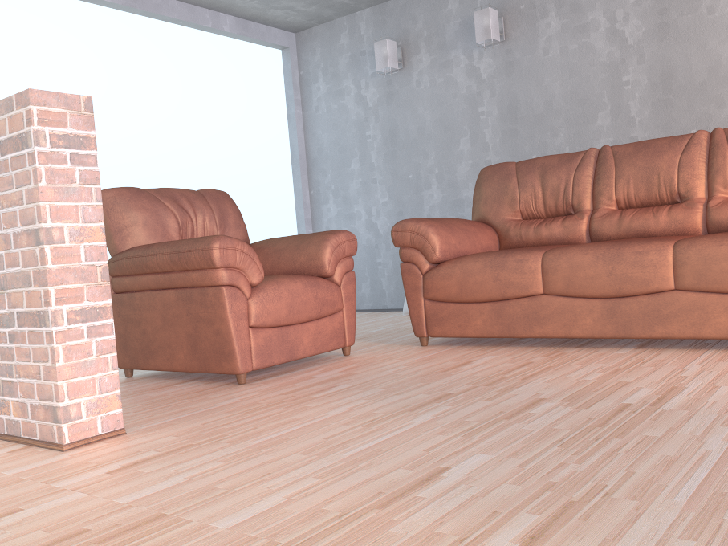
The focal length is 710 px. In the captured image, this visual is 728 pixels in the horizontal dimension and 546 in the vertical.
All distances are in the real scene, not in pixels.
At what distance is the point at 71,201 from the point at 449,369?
1551 millimetres

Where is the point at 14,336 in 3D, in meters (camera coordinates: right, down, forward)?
(-1.08, 0.20, 2.22)

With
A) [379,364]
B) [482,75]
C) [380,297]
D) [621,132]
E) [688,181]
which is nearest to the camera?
[379,364]

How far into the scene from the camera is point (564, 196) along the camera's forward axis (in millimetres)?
3802

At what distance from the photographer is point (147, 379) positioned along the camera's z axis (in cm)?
333

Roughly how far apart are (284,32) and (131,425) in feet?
15.1

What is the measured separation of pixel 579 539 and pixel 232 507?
70 cm

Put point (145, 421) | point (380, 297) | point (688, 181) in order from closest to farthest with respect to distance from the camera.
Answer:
point (145, 421) → point (688, 181) → point (380, 297)

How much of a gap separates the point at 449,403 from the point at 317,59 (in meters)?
4.52

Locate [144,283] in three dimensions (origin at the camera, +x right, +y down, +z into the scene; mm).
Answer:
(-967, 44, 3145)

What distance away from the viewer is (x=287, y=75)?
246 inches

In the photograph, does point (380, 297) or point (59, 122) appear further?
point (380, 297)

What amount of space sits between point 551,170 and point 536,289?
98cm

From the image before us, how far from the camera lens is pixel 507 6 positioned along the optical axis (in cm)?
503

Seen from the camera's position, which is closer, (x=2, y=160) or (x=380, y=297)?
(x=2, y=160)

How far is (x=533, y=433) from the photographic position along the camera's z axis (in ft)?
6.04

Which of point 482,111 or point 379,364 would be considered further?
point 482,111

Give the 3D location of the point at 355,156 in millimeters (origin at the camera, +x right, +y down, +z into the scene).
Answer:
(-67, -971, 5956)

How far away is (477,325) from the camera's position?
11.1 ft

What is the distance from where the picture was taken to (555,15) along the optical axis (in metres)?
4.82

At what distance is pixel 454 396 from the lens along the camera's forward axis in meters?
2.37

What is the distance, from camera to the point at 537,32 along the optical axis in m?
4.91

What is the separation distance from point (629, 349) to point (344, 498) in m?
1.90
